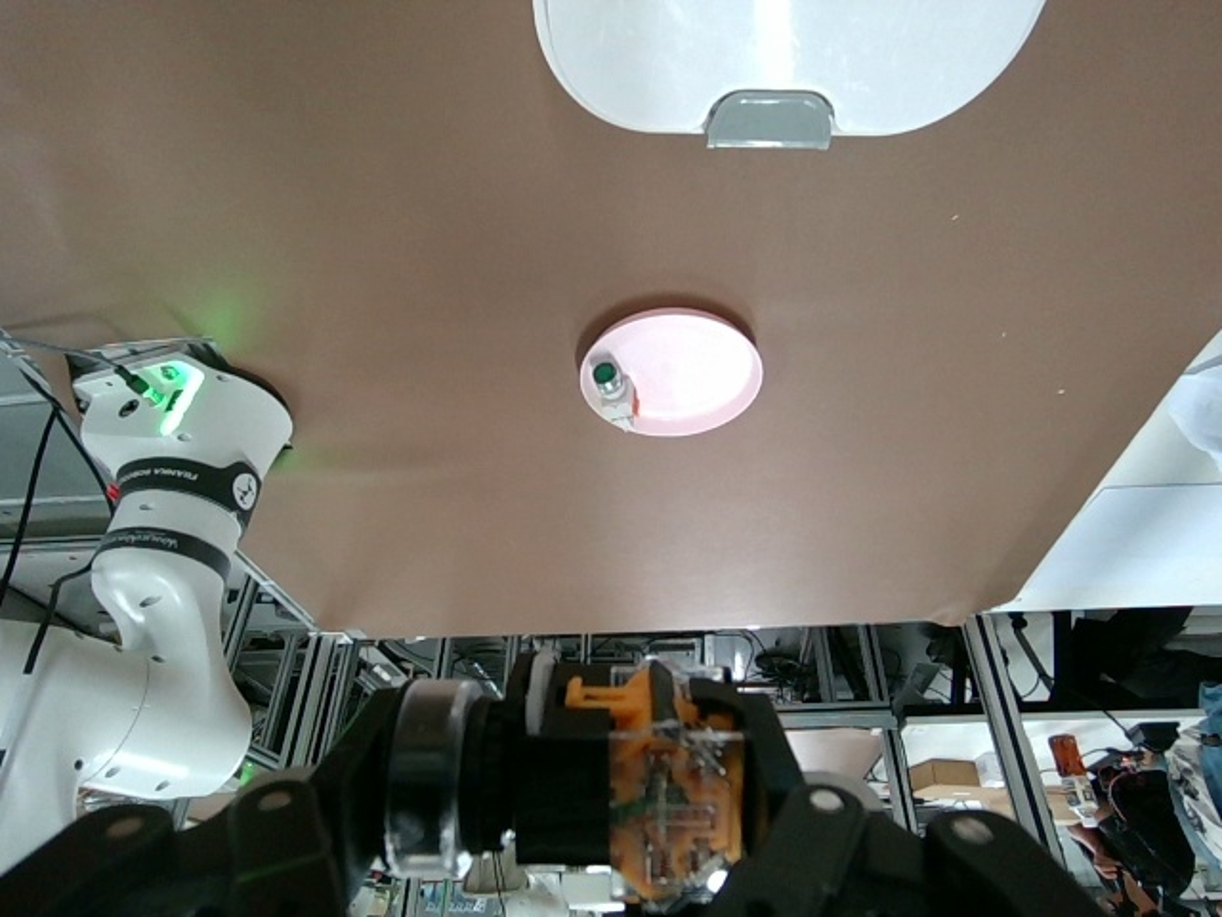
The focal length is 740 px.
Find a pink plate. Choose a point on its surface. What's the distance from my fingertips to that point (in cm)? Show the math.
Where the fingertips would meet: at (570, 746), depth ~ 16.4 cm
Pink plate: at (671, 371), depth ~ 75.5 cm
Ahead = object depth - fingertip depth = 75.5 - 16.4 = 59.1 cm
Right of the fingertips ~ 6.5 cm
Down from the fingertips ~ -15.9 cm
Straight-line distance = sqrt(ahead**2 + right**2 + down**2) = sqrt(59.1**2 + 6.5**2 + (-15.9)**2) = 61.5 cm
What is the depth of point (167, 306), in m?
0.691
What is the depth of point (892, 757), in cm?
178.9
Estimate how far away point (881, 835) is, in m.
0.110
